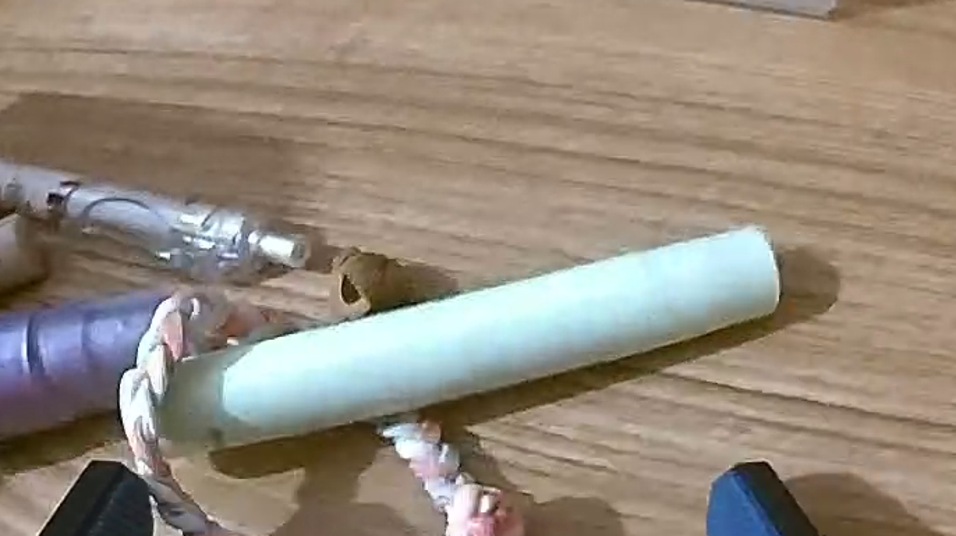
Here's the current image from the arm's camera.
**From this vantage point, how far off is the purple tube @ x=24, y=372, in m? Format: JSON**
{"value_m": 0.138}

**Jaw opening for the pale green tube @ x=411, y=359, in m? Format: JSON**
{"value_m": 0.015}

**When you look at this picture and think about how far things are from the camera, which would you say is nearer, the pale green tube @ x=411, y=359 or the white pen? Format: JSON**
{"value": "pale green tube"}

